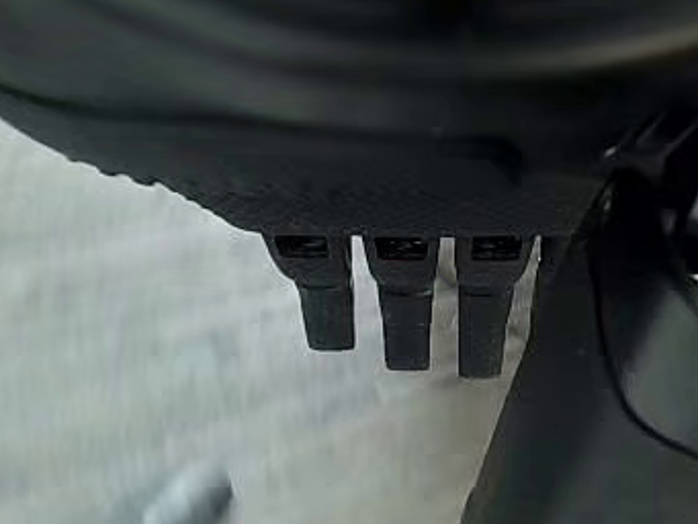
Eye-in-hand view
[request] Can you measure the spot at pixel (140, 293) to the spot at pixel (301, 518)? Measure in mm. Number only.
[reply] 301
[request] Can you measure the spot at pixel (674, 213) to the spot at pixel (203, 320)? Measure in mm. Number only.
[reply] 657
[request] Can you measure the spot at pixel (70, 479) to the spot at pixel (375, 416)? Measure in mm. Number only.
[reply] 324
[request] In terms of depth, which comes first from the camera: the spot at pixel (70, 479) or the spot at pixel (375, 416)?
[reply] spot at pixel (70, 479)
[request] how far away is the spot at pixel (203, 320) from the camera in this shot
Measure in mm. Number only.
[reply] 687
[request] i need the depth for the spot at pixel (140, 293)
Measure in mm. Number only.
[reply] 668
